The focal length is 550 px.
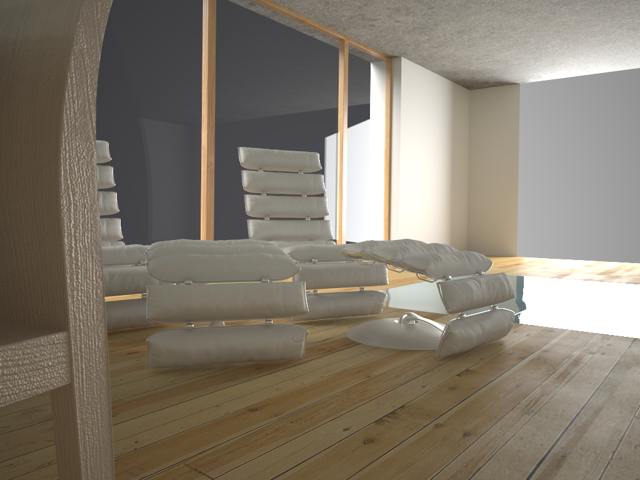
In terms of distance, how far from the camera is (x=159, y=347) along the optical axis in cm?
186

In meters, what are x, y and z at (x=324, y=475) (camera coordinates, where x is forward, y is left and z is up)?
(1.17, -0.01, -0.53)

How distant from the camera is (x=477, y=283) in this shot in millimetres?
2226

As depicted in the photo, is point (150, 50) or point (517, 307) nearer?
point (517, 307)

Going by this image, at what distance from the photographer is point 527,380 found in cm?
186

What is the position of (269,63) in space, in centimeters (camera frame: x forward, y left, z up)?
(495, 46, 143)

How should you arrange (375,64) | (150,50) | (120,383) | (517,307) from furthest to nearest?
1. (375,64)
2. (150,50)
3. (517,307)
4. (120,383)

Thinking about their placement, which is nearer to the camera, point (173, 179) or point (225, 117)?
point (173, 179)

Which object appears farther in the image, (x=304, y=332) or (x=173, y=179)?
(x=173, y=179)

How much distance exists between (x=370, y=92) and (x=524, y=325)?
160 inches

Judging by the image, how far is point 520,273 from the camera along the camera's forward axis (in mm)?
5499

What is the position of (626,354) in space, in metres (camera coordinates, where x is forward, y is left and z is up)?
(2.25, -1.25, -0.53)

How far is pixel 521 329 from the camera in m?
2.72

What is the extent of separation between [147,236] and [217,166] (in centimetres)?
86

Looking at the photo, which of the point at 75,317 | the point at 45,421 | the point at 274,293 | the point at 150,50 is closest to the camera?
the point at 75,317

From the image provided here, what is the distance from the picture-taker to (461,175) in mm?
8079

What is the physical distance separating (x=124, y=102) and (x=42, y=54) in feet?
11.5

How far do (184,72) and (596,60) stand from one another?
5.03 metres

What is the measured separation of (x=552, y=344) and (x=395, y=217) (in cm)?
426

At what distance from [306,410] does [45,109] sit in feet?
4.07

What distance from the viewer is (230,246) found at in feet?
7.39

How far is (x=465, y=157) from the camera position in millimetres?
8196

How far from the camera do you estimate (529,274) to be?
5.45m
